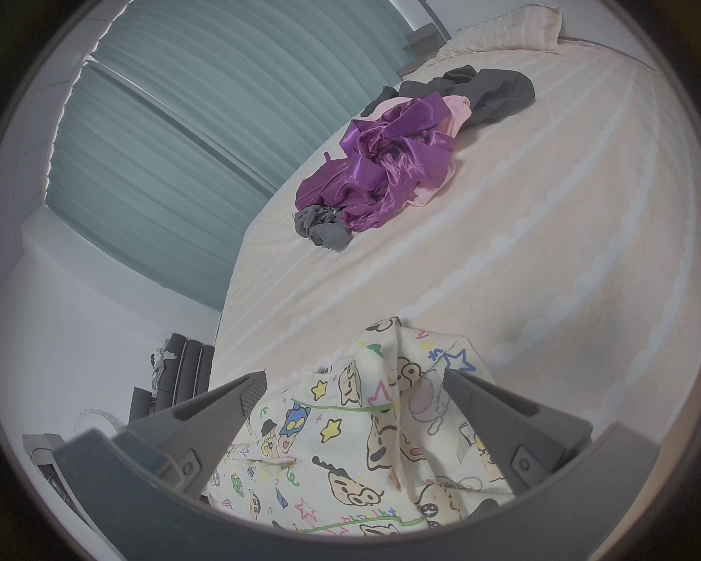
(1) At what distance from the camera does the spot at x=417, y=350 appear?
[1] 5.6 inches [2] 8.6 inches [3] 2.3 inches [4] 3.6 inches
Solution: 1
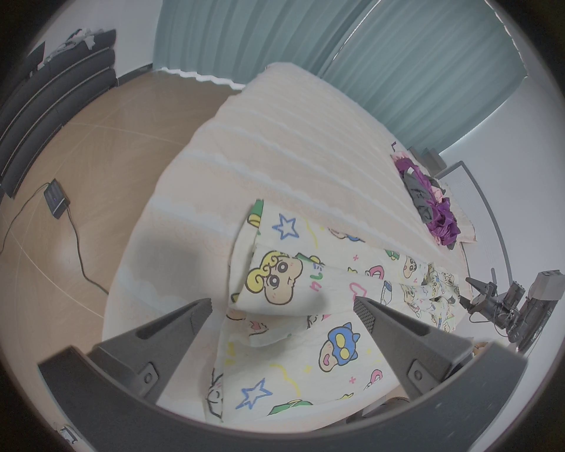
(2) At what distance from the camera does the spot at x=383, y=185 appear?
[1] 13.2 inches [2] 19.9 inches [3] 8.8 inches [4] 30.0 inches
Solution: 1
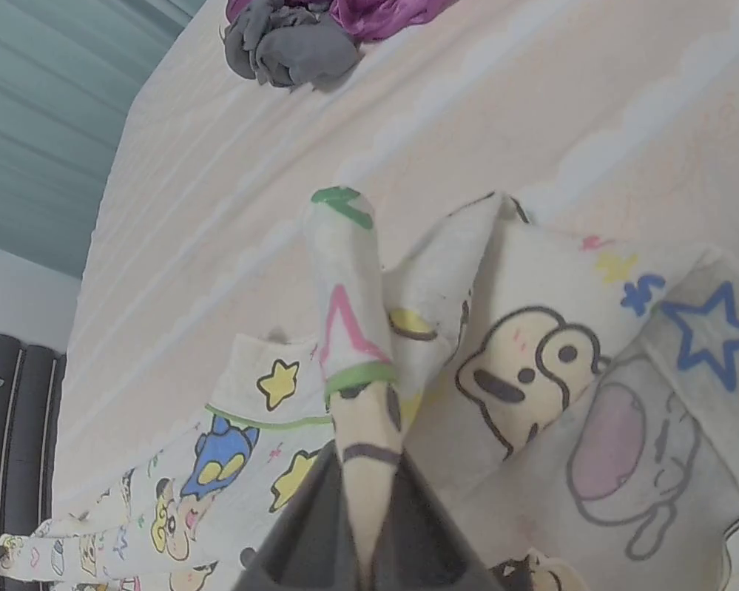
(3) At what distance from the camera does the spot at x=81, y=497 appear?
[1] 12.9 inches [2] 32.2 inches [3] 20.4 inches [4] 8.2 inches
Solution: 1
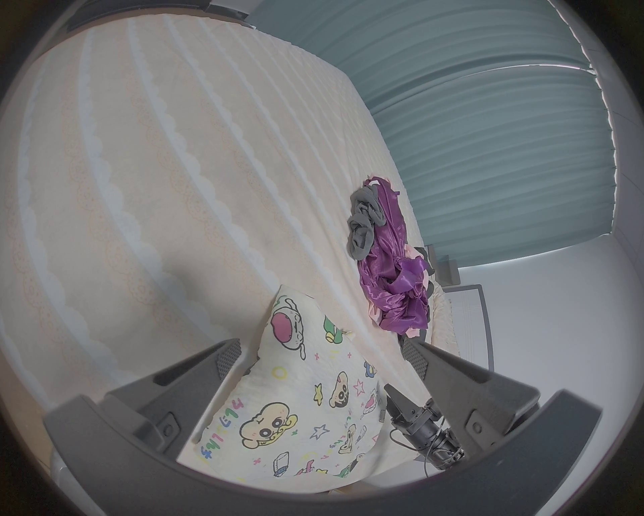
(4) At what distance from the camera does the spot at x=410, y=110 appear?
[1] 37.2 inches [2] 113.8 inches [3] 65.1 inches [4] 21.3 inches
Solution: 1
